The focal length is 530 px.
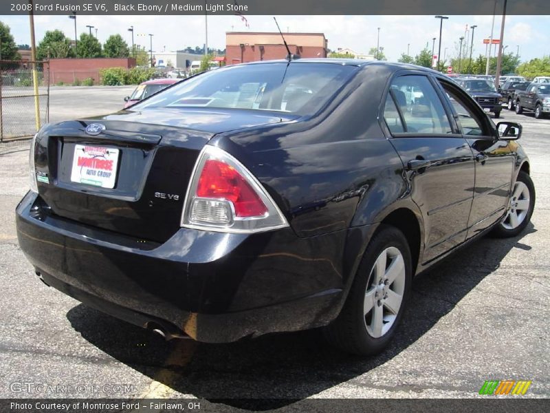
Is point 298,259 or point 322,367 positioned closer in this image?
point 298,259

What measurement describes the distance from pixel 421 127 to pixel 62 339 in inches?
102

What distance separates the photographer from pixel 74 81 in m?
64.0

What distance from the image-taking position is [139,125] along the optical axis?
252 centimetres

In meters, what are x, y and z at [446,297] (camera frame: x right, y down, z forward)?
(1.25, 0.67, 3.89)

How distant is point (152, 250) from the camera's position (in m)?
2.29

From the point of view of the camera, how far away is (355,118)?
286 cm

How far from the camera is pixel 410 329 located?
336 centimetres

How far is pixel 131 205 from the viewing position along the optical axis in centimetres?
239

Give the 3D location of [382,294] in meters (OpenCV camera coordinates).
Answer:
(0.60, 0.49, 2.98)

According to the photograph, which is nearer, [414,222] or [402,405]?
[402,405]

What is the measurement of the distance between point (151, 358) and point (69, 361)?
1.42 feet

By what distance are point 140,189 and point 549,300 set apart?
3.09 m

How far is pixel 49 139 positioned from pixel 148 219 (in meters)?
0.87

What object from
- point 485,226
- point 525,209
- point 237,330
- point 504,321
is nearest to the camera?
point 237,330

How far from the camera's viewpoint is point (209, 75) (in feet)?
12.7

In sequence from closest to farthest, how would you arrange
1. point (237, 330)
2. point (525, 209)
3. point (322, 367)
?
point (237, 330)
point (322, 367)
point (525, 209)

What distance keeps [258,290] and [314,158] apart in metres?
0.67

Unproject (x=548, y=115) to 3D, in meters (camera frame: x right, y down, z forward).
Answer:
(13.28, -4.39, 25.89)

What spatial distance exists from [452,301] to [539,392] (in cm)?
118

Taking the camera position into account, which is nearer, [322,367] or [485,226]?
[322,367]

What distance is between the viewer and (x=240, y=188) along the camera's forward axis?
2229 millimetres

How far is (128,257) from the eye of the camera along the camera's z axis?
2.32 meters
